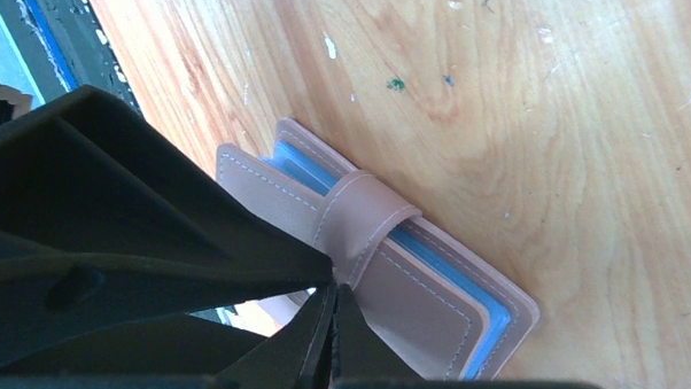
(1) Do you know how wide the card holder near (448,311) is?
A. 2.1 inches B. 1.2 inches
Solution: B.
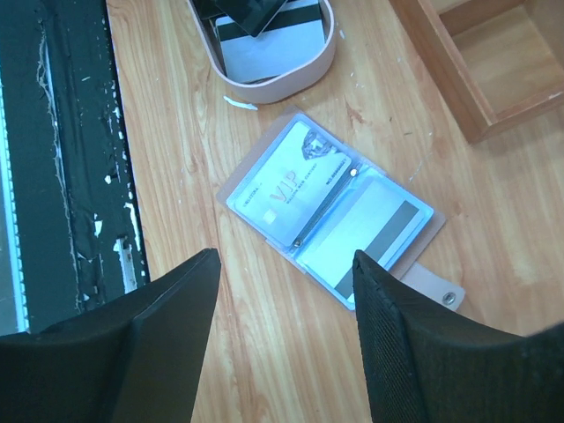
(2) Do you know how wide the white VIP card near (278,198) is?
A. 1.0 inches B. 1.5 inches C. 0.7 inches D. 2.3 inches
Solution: D.
